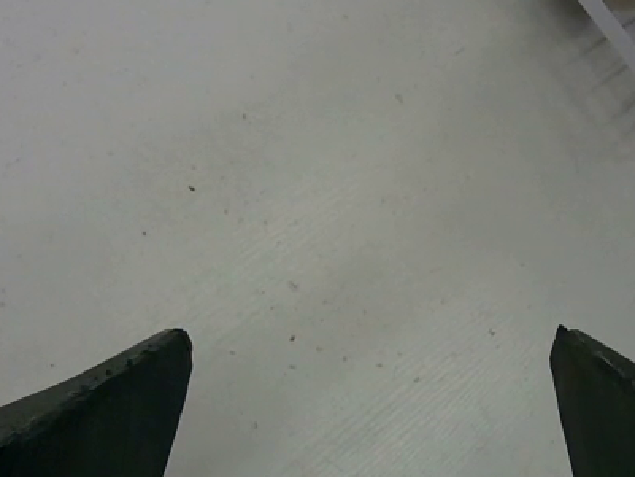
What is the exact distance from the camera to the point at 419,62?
417 millimetres

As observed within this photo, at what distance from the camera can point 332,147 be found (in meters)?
0.386

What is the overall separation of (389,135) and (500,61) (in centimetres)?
10.9

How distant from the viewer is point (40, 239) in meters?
0.339

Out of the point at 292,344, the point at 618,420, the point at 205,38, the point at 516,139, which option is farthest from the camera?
the point at 516,139

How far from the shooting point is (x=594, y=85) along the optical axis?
0.443 m

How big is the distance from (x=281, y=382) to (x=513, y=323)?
5.87 inches

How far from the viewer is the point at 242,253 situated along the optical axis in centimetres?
35.7

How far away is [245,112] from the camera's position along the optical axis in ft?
1.252

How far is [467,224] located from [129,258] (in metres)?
0.201

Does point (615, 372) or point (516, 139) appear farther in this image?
point (516, 139)

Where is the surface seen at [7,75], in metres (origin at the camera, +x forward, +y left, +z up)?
(0.361, 0.166, 0.087)

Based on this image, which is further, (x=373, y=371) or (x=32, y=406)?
(x=373, y=371)

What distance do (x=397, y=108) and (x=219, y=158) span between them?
0.390 feet

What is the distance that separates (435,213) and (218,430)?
181 millimetres

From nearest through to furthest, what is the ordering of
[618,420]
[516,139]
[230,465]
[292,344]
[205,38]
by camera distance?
1. [618,420]
2. [230,465]
3. [292,344]
4. [205,38]
5. [516,139]

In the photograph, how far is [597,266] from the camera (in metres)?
0.401

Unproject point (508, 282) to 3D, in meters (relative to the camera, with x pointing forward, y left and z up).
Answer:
(0.384, -0.122, -0.028)

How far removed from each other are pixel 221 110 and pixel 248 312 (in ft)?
0.398

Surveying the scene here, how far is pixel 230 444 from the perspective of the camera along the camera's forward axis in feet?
1.072

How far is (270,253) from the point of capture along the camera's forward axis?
1.181ft

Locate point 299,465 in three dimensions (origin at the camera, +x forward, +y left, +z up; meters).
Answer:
(0.330, 0.010, -0.121)

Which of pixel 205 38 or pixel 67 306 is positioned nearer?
pixel 67 306
